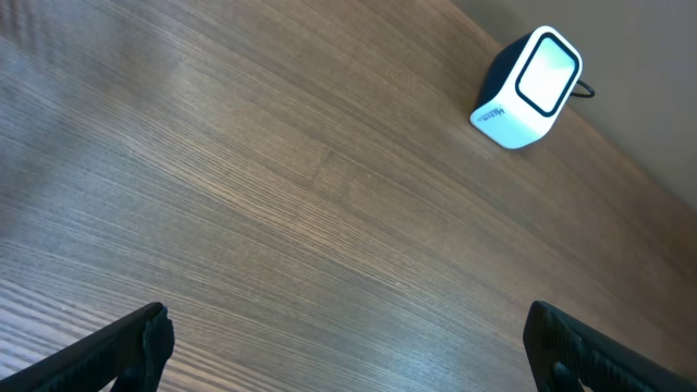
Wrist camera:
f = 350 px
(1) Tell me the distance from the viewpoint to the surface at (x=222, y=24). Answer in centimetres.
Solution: 34.5 centimetres
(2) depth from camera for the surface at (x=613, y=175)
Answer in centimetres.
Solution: 57.6 centimetres
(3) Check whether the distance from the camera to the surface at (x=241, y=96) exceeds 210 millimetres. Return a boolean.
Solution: true
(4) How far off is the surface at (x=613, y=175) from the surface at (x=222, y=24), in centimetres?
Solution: 62.1 centimetres
